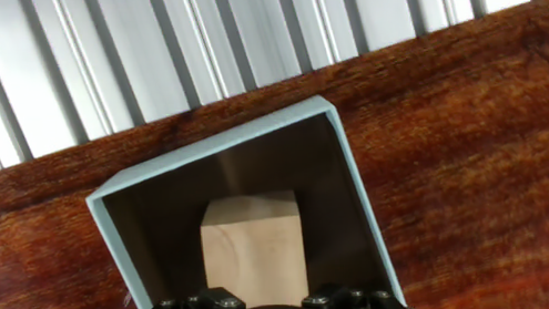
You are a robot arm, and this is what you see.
Relative to the camera, the surface at (406, 250) sits at a depth of 368 millimeters.
The estimated depth of the surface at (463, 132) from the camera is 352 millimeters.
The surface at (319, 202) sits 355 millimeters from the camera.
From the viewpoint of this photo, the surface at (196, 223) is 354 millimeters away.
